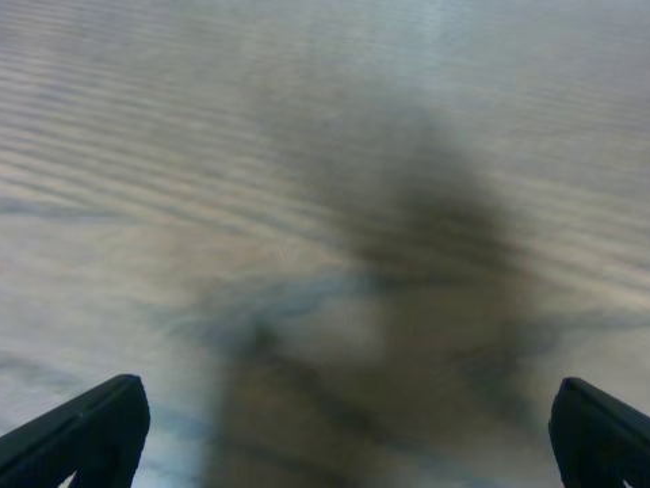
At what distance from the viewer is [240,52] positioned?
218 mm

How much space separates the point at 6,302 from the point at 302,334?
11.8 centimetres

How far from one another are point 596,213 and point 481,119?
0.06m

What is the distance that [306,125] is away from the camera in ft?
0.66

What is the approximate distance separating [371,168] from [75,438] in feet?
0.48

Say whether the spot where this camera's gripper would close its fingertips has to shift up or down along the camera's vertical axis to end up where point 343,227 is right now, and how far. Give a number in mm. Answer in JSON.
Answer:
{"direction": "up", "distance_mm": 41}

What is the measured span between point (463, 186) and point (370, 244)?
0.159ft

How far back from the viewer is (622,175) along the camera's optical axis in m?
0.18

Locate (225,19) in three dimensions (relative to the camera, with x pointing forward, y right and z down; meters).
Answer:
(0.227, -0.051, -0.115)

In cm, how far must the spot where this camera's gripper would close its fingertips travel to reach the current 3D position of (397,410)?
6.8

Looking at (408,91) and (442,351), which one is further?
(408,91)

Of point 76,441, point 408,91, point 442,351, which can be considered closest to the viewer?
point 76,441

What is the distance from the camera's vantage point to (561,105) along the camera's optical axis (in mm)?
199

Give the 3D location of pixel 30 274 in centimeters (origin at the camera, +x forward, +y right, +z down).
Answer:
(18.1, -11.8, 1.2)

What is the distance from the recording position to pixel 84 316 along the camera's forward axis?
17.4cm

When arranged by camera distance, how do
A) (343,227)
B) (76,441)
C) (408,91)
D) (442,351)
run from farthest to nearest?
1. (408,91)
2. (343,227)
3. (442,351)
4. (76,441)

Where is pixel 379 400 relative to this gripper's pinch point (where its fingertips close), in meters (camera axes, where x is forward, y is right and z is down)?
(0.061, 0.016, 0.022)

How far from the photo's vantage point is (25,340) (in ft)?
0.56

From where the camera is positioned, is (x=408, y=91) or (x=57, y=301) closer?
(x=57, y=301)

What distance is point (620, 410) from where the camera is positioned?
7.2cm

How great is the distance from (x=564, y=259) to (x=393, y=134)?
89mm

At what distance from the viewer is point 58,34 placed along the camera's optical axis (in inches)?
8.97

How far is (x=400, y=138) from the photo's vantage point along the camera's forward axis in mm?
196

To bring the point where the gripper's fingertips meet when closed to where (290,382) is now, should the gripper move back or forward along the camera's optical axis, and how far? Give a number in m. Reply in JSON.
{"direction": "forward", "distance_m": 0.065}

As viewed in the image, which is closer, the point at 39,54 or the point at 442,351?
the point at 442,351

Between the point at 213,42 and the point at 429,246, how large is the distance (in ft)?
0.48

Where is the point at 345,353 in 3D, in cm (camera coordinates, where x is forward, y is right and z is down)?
(16.3, 0.8, 4.0)
